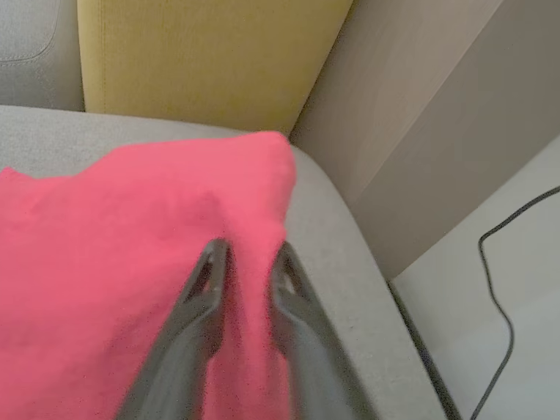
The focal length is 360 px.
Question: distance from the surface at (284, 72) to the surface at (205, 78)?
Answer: Going straight from the surface at (284, 72) to the surface at (205, 78) covers 11.2 centimeters.

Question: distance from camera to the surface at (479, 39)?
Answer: The surface at (479, 39) has a depth from the camera of 34.8 centimeters.

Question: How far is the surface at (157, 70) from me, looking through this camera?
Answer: The z-distance from the camera to the surface at (157, 70) is 42.2 centimeters.

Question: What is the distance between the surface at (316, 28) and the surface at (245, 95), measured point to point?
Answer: distance from the surface at (316, 28) to the surface at (245, 95) is roughly 12.1 centimeters

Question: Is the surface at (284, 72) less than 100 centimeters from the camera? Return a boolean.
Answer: True

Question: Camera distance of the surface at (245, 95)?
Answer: The surface at (245, 95) appears at a camera distance of 50.2 centimeters.

